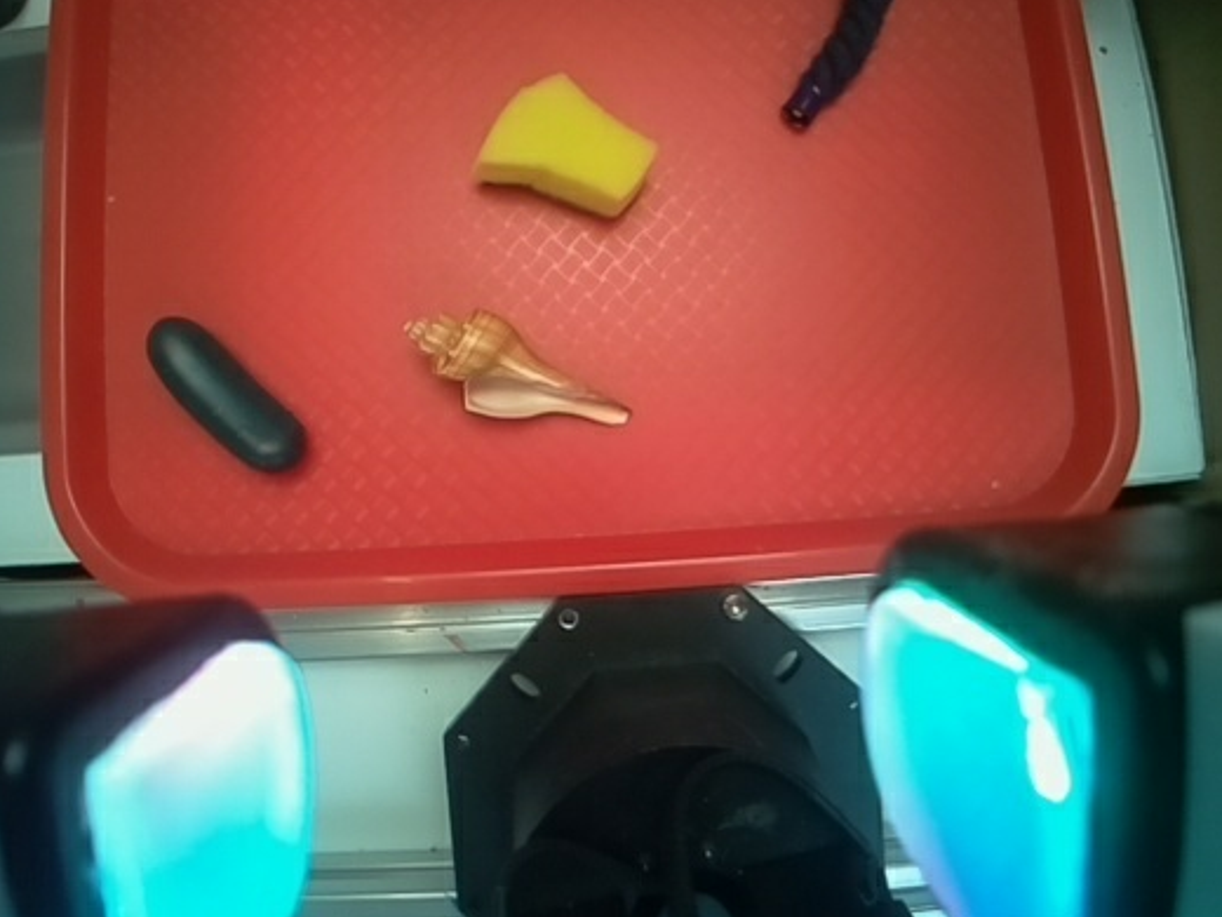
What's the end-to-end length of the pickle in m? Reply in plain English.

Probably 0.073 metres.

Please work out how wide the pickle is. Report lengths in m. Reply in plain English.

I'd estimate 0.025 metres.

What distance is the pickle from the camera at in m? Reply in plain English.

Around 0.278 metres.

